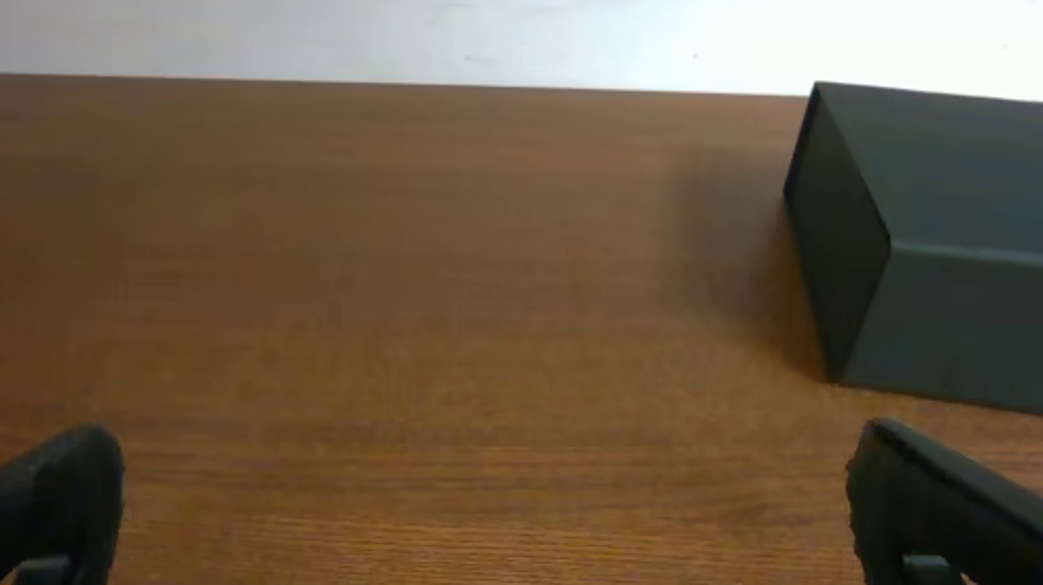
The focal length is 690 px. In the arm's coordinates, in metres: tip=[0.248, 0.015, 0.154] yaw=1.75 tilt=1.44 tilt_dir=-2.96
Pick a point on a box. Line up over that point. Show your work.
Box: at (986, 210)
Going straight down, the gripper lands: below the image
Error right in the image ≈ 0.211 m
Error up in the image ≈ 0.189 m
Image right, in the arm's axes = (cos(yaw), sin(yaw)) = (cos(1.75), sin(1.75)) = (-0.178, 0.984)
Image up, in the arm's axes = (-sin(yaw), cos(yaw)) = (-0.984, -0.178)
Move = error right × image right + error up × image up = 0.211 × (-0.178, 0.984) + 0.189 × (-0.984, -0.178) = (-0.224, 0.174) m
New position = tip + move = (0.248, 0.015) + (-0.224, 0.174) = (0.024, 0.189) m
Length of the move = √((-0.224)² + 0.174²) = 0.284 m
Lined up to begin with (within 0.02 m)? 0.284 ≥ 0.02, so no
